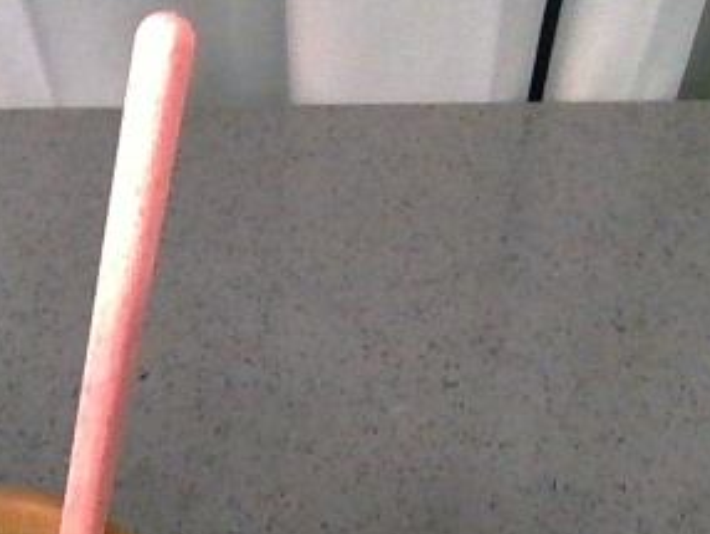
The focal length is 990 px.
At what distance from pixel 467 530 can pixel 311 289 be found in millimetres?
123

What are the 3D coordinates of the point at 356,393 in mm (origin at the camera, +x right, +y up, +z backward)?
(0, -46, -361)

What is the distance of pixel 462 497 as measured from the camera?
329mm

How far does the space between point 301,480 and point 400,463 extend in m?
0.035

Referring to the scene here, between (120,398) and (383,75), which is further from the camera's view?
(383,75)

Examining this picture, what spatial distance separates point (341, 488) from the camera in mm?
330

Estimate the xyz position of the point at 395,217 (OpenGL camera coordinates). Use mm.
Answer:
(17, 21, -435)

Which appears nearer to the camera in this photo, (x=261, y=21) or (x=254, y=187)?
(x=254, y=187)

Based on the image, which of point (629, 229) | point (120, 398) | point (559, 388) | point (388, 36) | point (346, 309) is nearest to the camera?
point (120, 398)

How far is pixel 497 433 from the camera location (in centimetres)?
35.0

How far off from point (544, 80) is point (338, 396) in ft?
0.790

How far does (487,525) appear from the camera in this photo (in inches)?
12.70

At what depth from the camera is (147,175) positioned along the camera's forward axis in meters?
0.140

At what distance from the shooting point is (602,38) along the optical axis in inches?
19.09

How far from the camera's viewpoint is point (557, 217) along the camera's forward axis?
0.440 meters

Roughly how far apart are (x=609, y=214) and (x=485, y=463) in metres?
0.149

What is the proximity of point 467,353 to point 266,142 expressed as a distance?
0.156 metres

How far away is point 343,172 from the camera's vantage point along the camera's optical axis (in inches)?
18.02

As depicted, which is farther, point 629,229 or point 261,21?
point 261,21

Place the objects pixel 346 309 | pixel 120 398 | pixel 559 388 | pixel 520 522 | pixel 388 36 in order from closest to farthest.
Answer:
pixel 120 398 < pixel 520 522 < pixel 559 388 < pixel 346 309 < pixel 388 36

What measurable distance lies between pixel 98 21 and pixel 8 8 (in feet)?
0.135

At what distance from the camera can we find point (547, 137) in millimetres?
481

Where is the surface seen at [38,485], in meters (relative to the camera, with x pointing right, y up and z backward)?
(-0.108, -0.074, -0.325)
